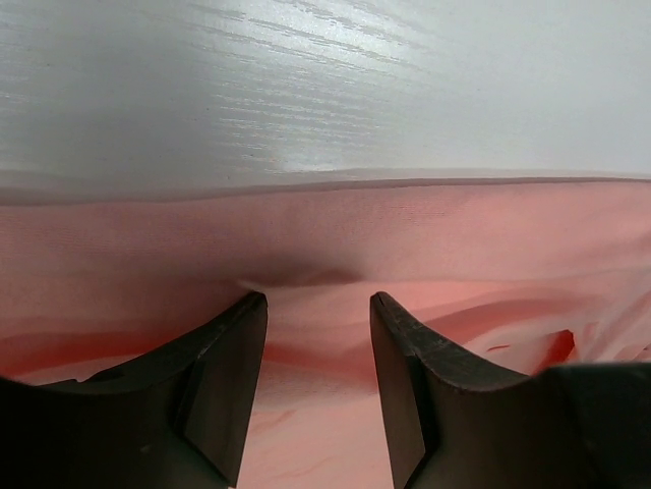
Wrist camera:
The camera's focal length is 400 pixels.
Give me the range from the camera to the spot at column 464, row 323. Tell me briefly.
Maybe 222 millimetres.
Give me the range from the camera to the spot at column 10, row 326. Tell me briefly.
Maybe 113 millimetres.
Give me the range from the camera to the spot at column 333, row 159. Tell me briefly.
Maybe 129 millimetres.
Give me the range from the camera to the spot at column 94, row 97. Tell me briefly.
Maybe 90 millimetres.
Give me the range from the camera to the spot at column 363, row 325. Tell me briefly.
Maybe 183 millimetres.
